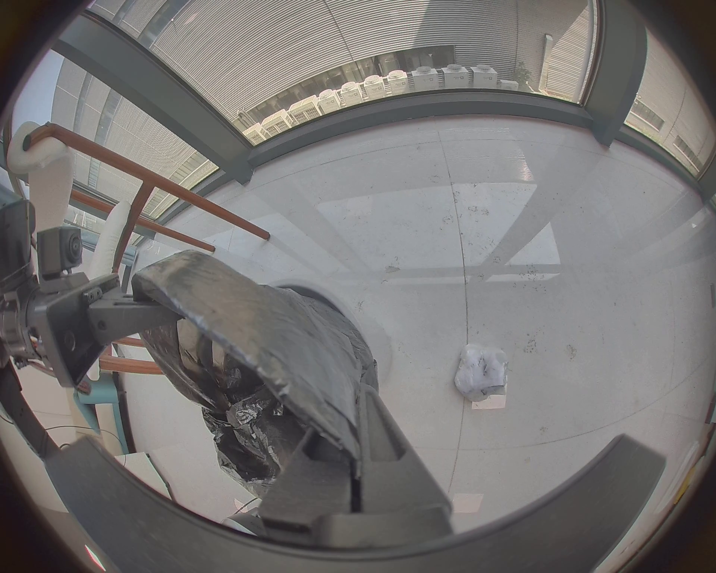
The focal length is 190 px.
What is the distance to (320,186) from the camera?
22.77 inches

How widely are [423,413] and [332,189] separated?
0.639 metres

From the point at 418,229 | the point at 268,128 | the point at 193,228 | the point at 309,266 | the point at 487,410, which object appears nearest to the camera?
the point at 487,410

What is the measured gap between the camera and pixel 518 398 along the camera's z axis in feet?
0.953

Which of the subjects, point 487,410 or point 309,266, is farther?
point 309,266

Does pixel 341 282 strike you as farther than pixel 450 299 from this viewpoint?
Yes

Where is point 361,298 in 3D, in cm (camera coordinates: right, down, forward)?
(1.3, 2.7, 45.5)

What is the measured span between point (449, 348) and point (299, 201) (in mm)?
604

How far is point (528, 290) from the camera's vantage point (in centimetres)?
32.7

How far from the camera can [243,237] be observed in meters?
0.671

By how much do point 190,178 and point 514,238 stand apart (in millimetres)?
1640

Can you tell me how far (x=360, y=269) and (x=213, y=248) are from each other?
698 mm

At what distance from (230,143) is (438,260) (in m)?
0.925

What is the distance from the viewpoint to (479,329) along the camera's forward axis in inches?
13.87

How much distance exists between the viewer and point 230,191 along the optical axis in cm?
80.5

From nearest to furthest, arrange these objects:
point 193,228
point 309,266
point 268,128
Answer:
1. point 309,266
2. point 268,128
3. point 193,228

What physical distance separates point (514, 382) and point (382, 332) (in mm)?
308

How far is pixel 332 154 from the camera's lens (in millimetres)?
597

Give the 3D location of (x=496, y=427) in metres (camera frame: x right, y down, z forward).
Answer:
(0.293, 0.292, 0.293)

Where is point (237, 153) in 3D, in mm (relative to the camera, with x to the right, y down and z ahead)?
(-515, -584, 664)

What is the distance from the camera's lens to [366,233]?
1.591ft

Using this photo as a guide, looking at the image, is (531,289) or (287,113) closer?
(531,289)

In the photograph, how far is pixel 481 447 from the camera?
292 millimetres
